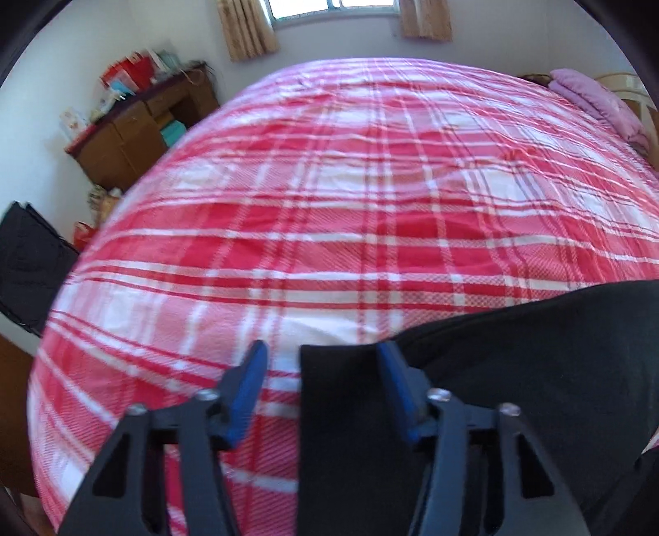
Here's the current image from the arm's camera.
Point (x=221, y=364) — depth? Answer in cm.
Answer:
13.0 centimeters
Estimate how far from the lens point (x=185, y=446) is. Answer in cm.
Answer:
5.0 centimeters
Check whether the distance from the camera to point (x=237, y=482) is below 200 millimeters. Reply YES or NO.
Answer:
YES
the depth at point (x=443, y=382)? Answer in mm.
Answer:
110 millimeters
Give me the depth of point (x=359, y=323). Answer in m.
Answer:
0.138 meters
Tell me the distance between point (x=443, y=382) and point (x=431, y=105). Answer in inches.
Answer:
16.7 inches
